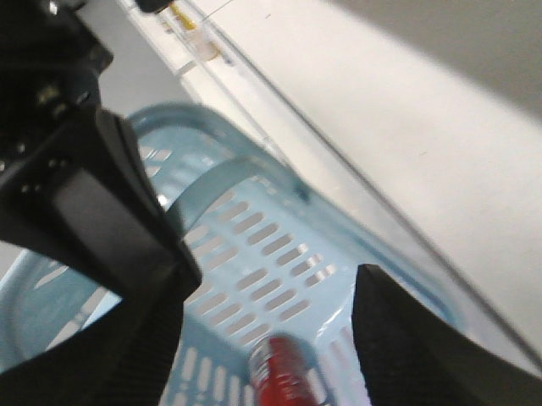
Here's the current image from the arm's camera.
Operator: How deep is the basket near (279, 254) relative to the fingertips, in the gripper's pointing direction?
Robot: 9.2 inches
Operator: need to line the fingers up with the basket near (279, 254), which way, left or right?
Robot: right
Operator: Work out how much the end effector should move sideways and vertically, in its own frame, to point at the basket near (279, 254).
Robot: right 0.4 inches, down 4.7 inches
